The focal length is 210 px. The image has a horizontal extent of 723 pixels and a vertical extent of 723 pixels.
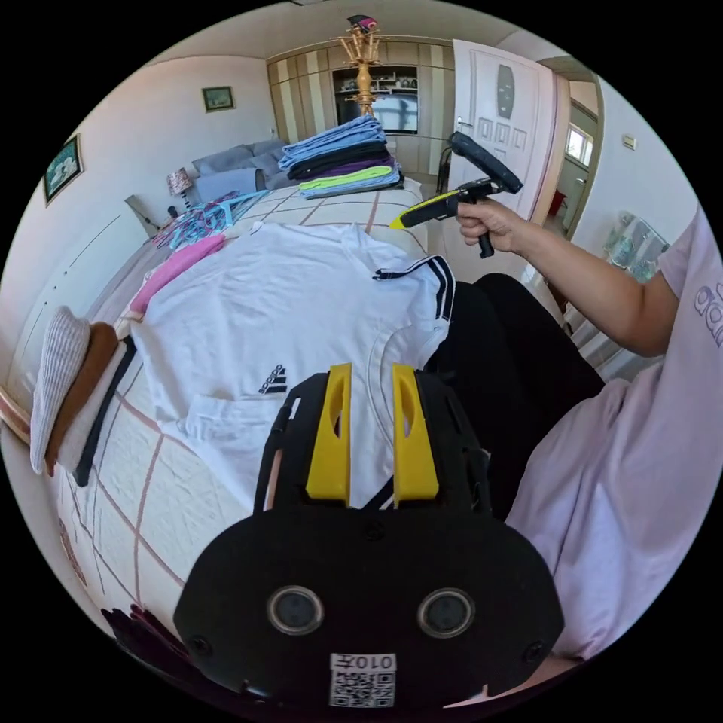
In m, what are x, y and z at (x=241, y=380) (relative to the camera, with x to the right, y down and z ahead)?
(-0.166, 0.016, 0.258)

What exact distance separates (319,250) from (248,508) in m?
0.473

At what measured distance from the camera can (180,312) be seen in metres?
0.377

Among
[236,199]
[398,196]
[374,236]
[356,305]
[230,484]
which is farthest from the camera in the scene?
[236,199]

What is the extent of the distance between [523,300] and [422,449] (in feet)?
1.533

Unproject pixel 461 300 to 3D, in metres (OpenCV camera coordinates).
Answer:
(0.187, -0.133, 0.370)

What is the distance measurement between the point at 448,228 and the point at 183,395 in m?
2.345

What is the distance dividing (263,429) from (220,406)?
0.070m

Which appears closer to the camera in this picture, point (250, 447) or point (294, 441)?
point (294, 441)

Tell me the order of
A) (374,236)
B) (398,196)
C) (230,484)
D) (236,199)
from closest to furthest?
(230,484) → (374,236) → (398,196) → (236,199)

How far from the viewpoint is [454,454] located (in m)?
0.071

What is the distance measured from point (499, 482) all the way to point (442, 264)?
0.388 metres

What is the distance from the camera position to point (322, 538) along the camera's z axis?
44 mm

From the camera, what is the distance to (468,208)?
23.5cm

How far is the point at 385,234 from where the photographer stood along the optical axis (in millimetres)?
454

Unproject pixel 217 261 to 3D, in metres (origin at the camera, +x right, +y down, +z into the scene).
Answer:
(-0.423, -0.309, 0.476)

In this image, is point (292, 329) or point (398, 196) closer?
point (292, 329)

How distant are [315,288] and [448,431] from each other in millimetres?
334

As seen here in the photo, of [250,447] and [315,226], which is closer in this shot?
[250,447]

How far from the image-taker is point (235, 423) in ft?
0.727

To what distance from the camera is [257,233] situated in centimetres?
53.8

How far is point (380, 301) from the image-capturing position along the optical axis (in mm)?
328

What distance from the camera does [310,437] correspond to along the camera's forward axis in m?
0.079
